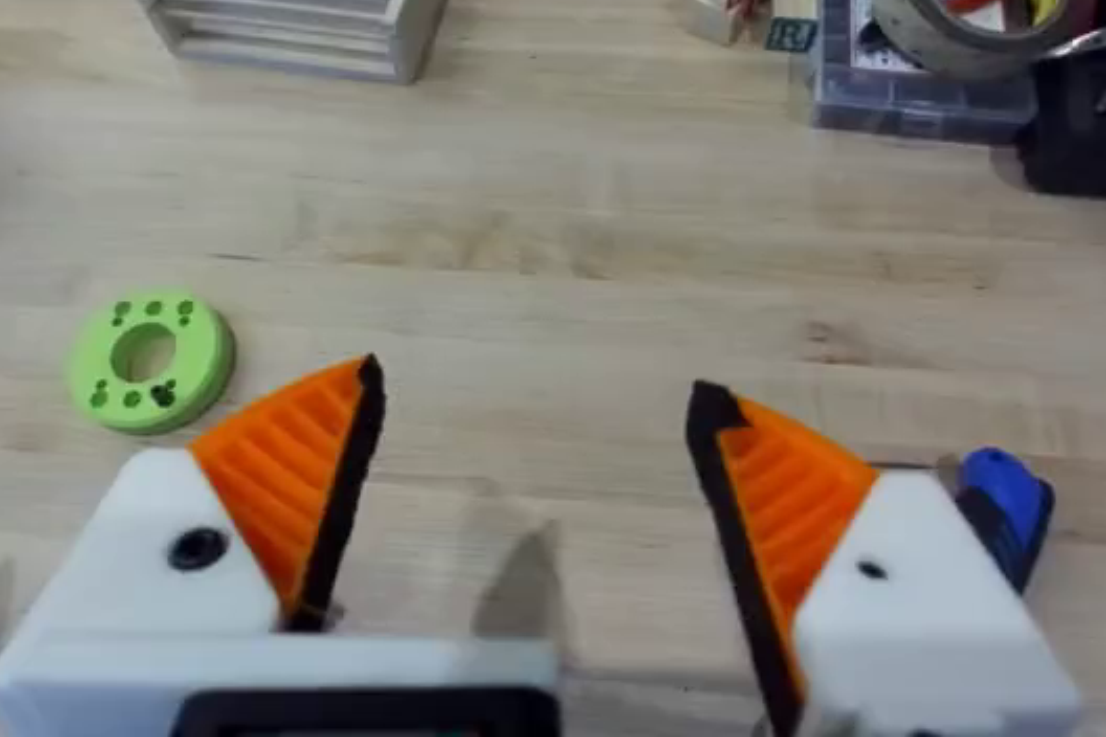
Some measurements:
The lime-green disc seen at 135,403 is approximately 9.1 centimetres in width.
